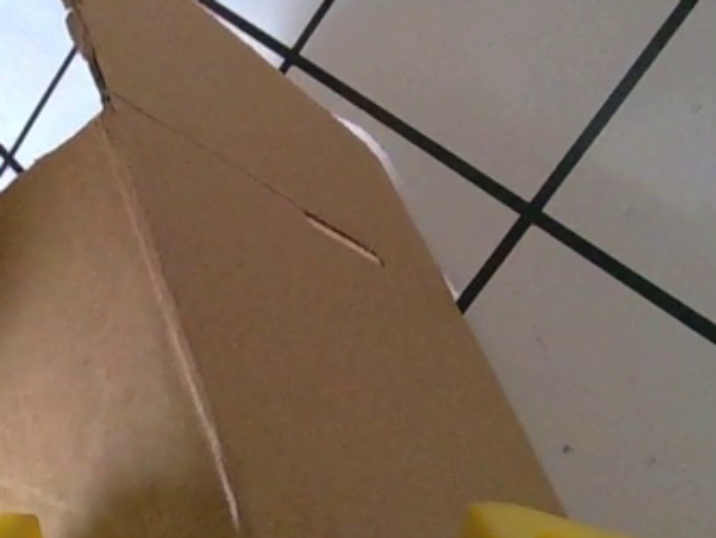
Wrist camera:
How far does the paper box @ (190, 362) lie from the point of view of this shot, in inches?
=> roughly 3.5 inches
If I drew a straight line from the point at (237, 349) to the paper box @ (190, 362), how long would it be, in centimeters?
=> roughly 1.0 centimeters
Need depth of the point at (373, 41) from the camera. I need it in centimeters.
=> roughly 27.0 centimeters
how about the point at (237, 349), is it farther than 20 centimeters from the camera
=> no
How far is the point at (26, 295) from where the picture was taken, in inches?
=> roughly 4.1 inches
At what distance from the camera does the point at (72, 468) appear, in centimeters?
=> roughly 9.2 centimeters
